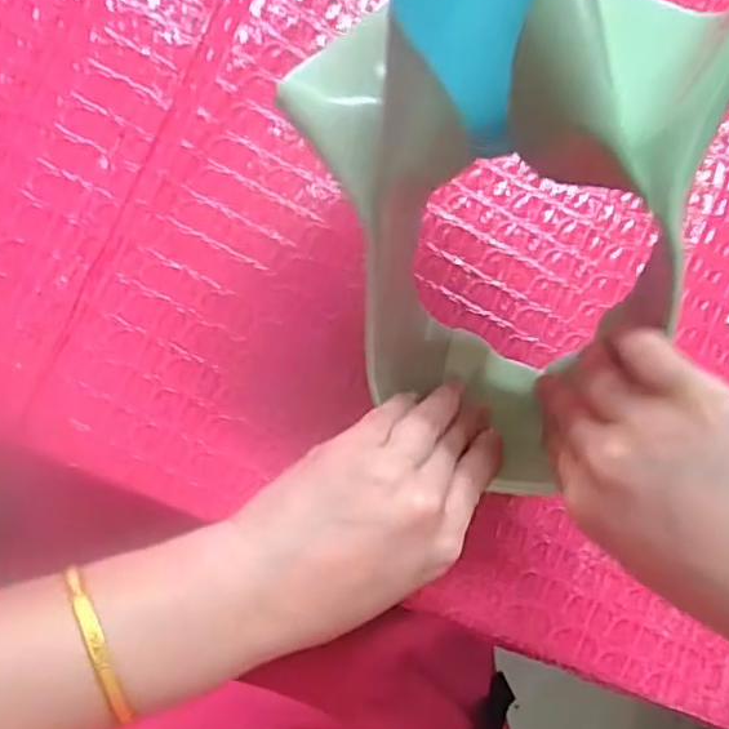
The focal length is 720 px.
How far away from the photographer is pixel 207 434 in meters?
0.320

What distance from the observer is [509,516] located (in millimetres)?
331

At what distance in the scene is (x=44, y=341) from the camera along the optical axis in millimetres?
316

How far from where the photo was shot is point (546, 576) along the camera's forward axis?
0.329 meters

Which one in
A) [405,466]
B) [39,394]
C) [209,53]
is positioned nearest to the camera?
[405,466]

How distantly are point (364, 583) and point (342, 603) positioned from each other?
1.0 cm

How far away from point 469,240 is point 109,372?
17.6 cm

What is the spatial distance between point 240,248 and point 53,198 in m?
0.080

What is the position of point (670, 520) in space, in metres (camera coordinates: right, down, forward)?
(0.094, 0.050, 0.214)

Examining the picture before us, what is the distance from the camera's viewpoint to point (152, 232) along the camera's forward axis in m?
0.333

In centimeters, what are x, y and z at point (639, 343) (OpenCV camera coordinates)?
(8.9, -0.4, 23.4)

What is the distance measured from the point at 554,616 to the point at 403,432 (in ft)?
0.440

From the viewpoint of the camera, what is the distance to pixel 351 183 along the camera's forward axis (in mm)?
253

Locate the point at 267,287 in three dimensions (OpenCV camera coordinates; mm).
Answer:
(-43, -31, 336)

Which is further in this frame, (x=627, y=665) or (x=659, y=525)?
(x=627, y=665)

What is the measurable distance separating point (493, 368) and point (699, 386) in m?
0.116

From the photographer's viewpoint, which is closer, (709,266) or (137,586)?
(137,586)

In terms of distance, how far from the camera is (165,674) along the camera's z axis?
21.2 centimetres

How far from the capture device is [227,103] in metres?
0.348

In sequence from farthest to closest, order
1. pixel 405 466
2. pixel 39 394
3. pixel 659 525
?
pixel 39 394, pixel 405 466, pixel 659 525

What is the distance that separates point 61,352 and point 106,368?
19 mm

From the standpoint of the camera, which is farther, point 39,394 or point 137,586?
point 39,394

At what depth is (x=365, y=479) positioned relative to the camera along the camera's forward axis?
9.58 inches
